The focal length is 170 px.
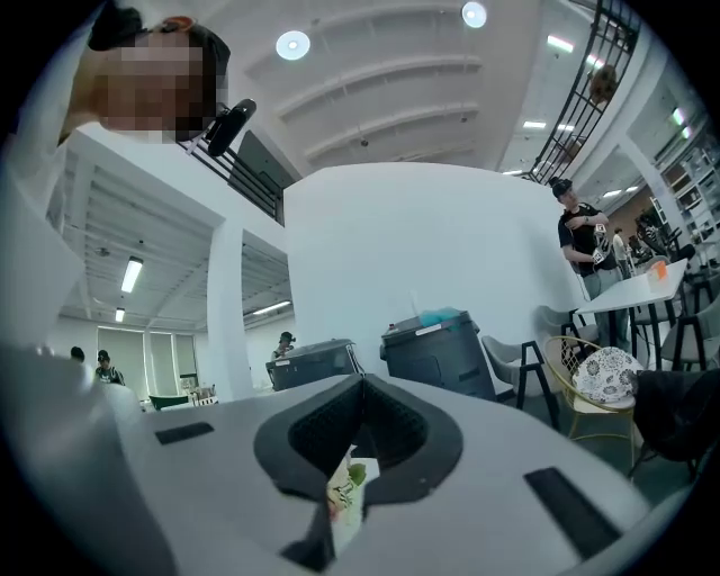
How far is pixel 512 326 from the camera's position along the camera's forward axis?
131.8 cm

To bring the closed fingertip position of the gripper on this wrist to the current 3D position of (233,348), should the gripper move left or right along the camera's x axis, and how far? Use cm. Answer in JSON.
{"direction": "left", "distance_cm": 97.6}

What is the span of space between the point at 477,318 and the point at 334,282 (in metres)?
1.512

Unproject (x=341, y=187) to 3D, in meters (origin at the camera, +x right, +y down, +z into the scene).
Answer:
(-0.298, -1.427, 2.161)

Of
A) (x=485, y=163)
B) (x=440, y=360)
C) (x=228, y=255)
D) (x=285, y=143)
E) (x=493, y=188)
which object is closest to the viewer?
(x=440, y=360)

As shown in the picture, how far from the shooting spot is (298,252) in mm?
2110

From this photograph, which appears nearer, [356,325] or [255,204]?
[356,325]

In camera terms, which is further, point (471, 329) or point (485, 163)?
point (485, 163)

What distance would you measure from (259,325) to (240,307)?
166.97 inches

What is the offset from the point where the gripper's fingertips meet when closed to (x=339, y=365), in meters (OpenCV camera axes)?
(-0.144, 0.434, 0.929)

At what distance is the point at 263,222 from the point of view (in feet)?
6.097

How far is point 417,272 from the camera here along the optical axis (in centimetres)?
166.0

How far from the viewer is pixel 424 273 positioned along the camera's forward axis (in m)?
1.642

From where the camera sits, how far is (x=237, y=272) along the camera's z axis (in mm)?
1326

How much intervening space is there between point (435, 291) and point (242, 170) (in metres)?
3.051

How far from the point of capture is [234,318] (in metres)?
1.171

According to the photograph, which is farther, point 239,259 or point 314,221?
point 314,221

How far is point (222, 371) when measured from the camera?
37.85 inches

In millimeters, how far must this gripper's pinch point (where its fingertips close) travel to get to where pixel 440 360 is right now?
859

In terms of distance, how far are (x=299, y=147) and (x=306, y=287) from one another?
4451mm

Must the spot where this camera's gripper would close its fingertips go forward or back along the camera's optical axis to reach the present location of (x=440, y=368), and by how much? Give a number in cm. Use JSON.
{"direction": "forward", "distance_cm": 68.0}

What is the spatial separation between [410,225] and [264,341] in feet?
16.457

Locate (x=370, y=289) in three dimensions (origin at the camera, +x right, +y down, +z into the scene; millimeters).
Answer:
(82, 3, 1751)

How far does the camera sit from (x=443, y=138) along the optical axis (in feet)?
13.101

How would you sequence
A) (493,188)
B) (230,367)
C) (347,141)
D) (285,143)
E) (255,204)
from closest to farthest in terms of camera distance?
(230,367), (493,188), (255,204), (285,143), (347,141)

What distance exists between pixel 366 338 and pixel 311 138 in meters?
5.212

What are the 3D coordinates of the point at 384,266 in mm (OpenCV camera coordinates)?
(225, -245, 1763)
